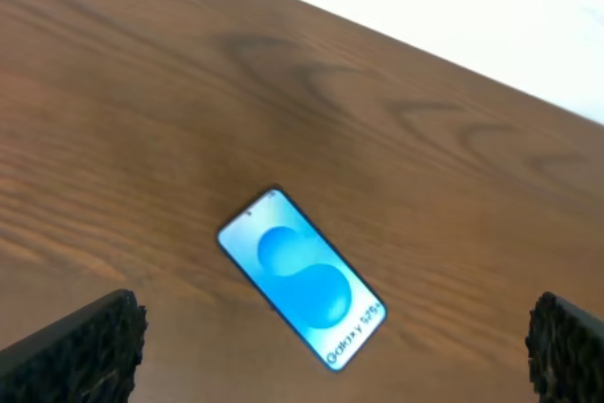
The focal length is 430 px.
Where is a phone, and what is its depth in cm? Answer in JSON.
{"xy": [273, 242], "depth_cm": 38.2}
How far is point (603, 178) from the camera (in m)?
0.58
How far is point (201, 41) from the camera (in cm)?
44.0
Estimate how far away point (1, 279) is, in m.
0.31
